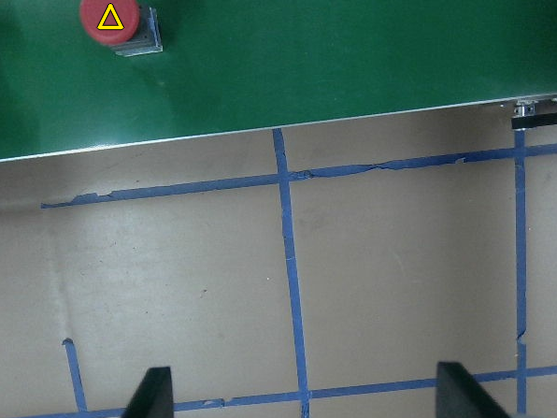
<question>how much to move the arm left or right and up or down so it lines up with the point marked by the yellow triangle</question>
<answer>left 4.8 inches, up 7.1 inches</answer>
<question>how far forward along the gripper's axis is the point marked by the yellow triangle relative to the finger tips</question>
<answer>6.0 inches</answer>
